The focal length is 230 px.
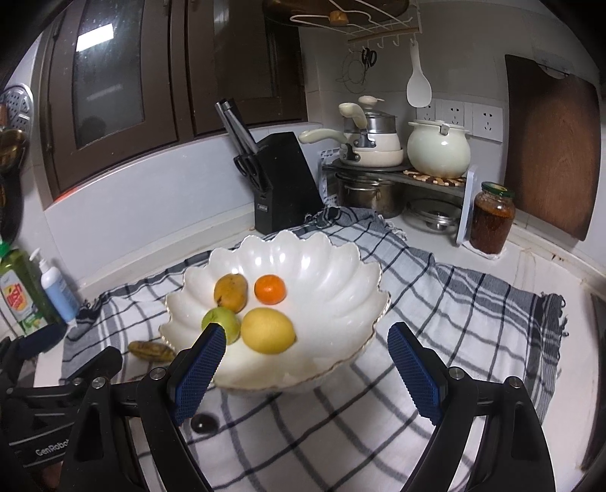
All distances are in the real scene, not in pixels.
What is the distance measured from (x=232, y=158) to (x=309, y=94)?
1.121 feet

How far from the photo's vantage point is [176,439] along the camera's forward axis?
4.2 cm

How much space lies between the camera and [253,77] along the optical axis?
490 millimetres

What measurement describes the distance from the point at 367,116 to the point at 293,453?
2.045ft

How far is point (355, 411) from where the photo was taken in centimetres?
19.9

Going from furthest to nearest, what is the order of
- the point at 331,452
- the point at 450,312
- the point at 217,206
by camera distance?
1. the point at 217,206
2. the point at 450,312
3. the point at 331,452

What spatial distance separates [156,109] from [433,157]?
644mm

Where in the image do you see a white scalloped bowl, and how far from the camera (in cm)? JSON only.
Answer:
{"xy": [333, 273], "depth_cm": 35.7}

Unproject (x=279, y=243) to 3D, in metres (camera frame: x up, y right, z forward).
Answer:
(0.028, -0.046, 0.392)

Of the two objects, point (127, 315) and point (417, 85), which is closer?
point (127, 315)

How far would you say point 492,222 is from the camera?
362 mm

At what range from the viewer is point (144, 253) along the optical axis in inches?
17.41

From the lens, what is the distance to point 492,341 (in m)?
0.231

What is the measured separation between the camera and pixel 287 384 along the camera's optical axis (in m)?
0.168

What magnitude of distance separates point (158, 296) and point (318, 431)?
0.371 meters

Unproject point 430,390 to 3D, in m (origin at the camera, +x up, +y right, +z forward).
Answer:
(-0.045, 0.043, 0.064)

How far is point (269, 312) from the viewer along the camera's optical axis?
0.253 meters

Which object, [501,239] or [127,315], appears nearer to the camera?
[127,315]
